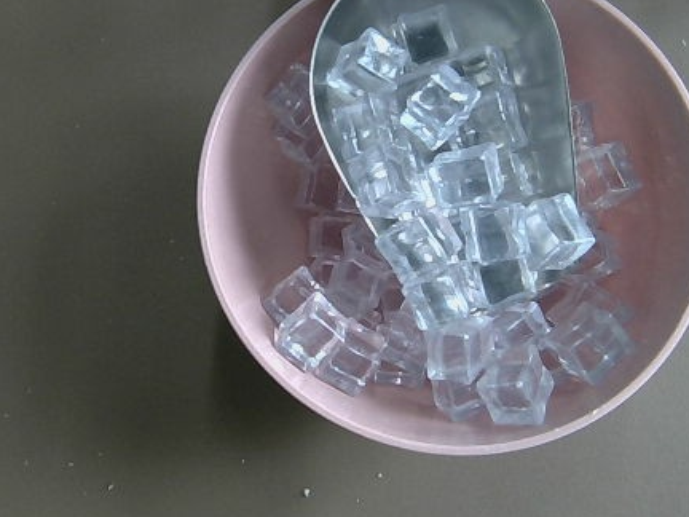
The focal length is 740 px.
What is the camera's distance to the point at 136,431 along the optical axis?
0.366m

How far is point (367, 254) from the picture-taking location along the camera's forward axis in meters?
0.324

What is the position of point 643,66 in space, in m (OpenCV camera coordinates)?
(0.120, -0.077, 0.307)

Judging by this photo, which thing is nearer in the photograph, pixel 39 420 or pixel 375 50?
pixel 375 50

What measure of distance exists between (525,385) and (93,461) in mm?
217

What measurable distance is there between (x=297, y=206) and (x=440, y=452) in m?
0.144

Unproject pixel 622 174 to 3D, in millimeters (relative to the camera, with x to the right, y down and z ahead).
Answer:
(121, -37, 332)

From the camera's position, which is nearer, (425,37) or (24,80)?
(425,37)

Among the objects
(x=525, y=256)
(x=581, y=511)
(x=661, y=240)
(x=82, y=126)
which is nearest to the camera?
(x=525, y=256)

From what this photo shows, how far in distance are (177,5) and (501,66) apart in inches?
7.70

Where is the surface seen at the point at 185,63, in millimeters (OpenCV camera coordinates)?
(-87, -107, 399)

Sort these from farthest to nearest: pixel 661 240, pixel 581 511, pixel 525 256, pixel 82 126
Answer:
pixel 82 126 > pixel 581 511 > pixel 661 240 > pixel 525 256

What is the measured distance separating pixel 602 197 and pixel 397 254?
0.101 metres

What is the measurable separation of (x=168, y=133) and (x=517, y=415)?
0.231 metres

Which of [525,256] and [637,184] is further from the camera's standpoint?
[637,184]

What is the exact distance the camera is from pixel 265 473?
14.32 inches

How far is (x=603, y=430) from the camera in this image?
370 mm

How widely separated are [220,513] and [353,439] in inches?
2.94

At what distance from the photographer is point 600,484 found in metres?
0.365

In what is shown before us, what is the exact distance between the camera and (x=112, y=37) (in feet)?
1.317

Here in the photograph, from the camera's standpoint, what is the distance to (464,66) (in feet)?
1.000

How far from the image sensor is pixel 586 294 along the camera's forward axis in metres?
0.317

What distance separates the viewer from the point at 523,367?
0.291 meters
